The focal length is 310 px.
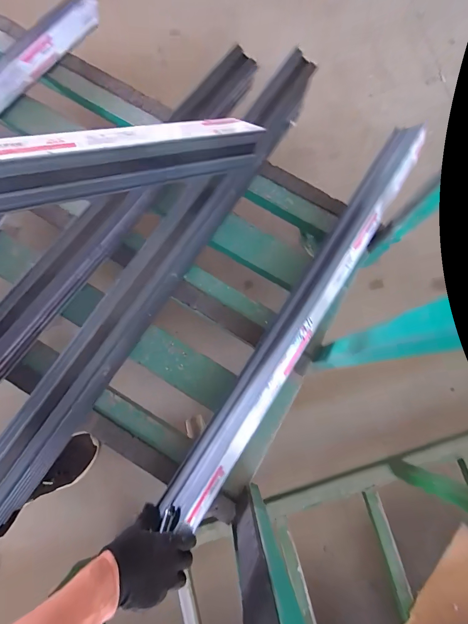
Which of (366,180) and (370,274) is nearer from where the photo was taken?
(366,180)

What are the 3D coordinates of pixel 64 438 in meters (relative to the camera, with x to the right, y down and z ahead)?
(-0.348, 0.261, 0.642)

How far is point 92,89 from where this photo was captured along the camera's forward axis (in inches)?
36.57

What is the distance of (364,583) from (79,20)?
1.825m

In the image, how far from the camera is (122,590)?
45.6 centimetres

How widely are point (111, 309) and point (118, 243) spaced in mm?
245

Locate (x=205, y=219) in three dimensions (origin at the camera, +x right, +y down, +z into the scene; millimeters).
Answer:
(-58, -191, 643)

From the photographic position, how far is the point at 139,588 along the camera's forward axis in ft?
1.515

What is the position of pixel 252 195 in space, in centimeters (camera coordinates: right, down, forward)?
(4.8, -31.1, 83.0)

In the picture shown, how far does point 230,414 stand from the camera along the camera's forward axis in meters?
0.622

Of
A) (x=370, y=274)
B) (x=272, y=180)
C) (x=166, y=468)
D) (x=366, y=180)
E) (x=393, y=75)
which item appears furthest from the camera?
(x=393, y=75)

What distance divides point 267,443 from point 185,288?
0.405 m

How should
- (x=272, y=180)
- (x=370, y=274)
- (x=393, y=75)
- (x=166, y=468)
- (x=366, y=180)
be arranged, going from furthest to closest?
(x=393, y=75), (x=370, y=274), (x=272, y=180), (x=366, y=180), (x=166, y=468)

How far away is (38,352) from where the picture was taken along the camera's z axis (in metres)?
0.746

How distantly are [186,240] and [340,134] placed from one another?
1.039 m

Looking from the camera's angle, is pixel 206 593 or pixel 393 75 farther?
pixel 393 75

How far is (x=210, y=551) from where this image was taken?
2.884 feet

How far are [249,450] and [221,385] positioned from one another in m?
0.154

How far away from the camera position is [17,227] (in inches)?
46.66

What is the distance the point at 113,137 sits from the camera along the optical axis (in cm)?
43.9

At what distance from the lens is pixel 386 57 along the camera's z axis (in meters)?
1.214

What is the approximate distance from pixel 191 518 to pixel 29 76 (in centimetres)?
120.8

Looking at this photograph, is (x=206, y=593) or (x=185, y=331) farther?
(x=185, y=331)
